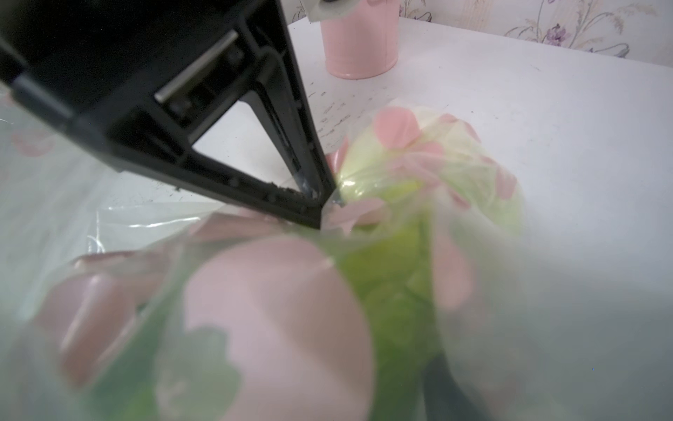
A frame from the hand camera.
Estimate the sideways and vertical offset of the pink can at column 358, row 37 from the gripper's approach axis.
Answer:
To center the pink can at column 358, row 37 on the tool axis, the gripper moves 1.9 cm right and 12.9 cm up.
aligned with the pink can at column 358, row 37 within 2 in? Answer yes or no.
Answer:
no
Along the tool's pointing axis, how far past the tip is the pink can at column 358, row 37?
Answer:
Along the gripper's pointing direction, the pink can at column 358, row 37 lies ahead of the fingertips by 24.3 cm.
